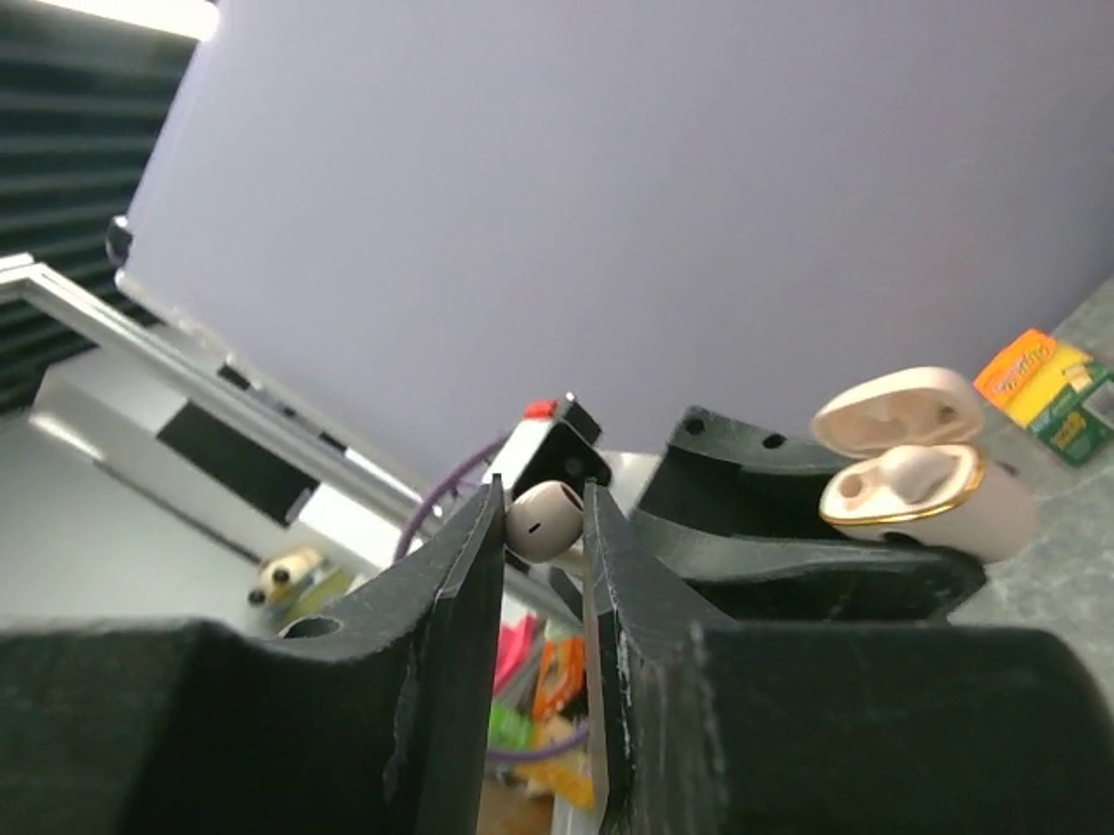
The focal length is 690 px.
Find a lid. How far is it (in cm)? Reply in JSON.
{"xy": [923, 407], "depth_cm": 18.0}
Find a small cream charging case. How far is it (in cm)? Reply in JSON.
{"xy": [923, 486], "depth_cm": 17.0}
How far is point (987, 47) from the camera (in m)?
0.61
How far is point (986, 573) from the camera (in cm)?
17.2
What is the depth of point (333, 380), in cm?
81.9
